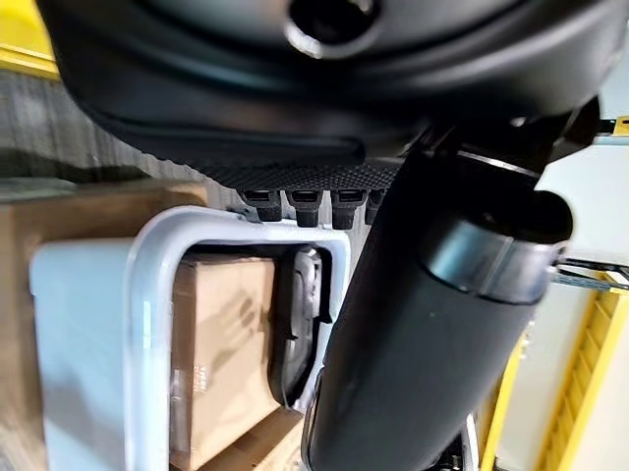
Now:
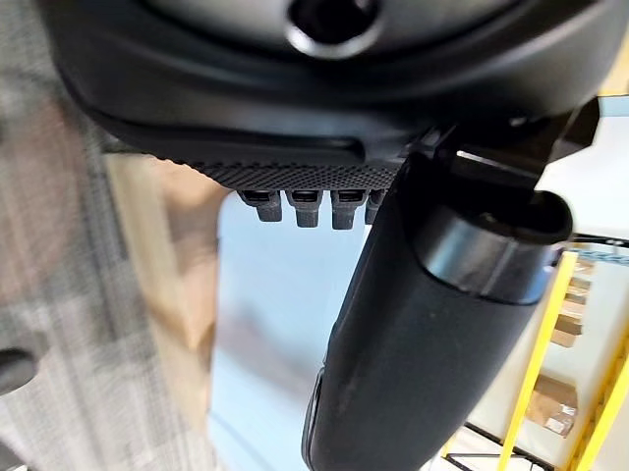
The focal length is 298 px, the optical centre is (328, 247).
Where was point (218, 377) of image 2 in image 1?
[53, 438]
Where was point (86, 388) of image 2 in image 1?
out of view
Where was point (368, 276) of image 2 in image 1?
on the gripper
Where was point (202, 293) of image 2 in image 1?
[28, 348]
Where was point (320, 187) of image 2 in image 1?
on the gripper
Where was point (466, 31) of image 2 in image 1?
on the gripper
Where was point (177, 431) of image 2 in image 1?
out of view
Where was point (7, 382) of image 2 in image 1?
out of view
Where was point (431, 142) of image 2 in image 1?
on the gripper
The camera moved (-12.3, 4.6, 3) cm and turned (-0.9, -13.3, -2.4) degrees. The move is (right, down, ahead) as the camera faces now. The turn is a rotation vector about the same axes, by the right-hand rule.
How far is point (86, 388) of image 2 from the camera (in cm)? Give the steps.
In image 1: out of view, so can't triangulate
Estimated depth ≈ 54.0 cm
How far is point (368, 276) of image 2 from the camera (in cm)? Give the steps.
In image 1: it moves with the camera, so can't triangulate
Estimated depth ≈ 6.3 cm
